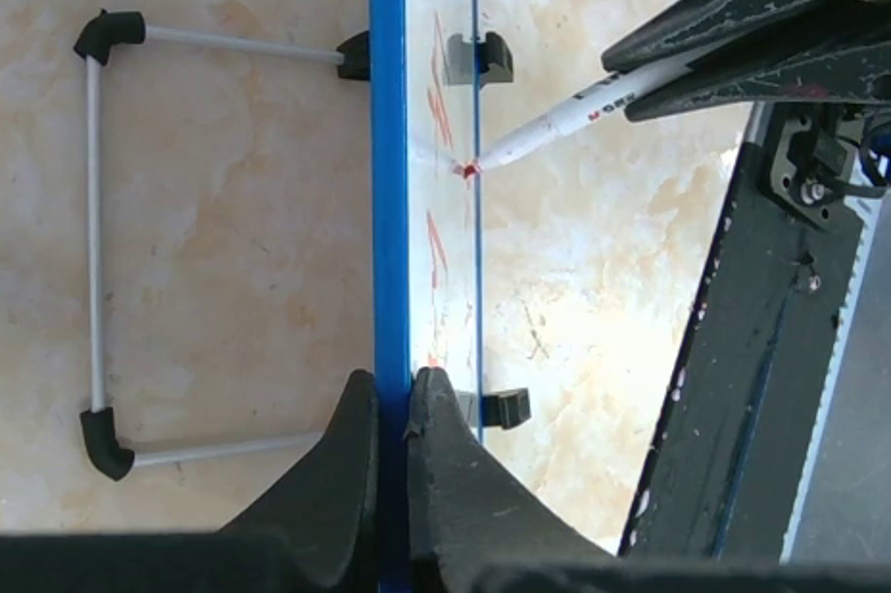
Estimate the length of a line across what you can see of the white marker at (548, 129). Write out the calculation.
Real size: about 7.4 cm
Opposite edges: (469, 175), (679, 55)
Apparent size = sqrt((679 - 469)^2 + (175 - 55)^2) = 242 px
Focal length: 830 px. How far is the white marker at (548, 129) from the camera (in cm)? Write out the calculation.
Distance = focal length * real size / apparent size = 830 * 7.4 / 242 = 25.4 cm
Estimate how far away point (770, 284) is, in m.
0.473
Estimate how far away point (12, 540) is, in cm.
3.4
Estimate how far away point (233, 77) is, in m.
0.310
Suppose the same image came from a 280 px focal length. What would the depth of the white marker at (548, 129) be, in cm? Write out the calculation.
Distance = focal length * real size / apparent size = 280 * 7.4 / 242 = 8.6 cm
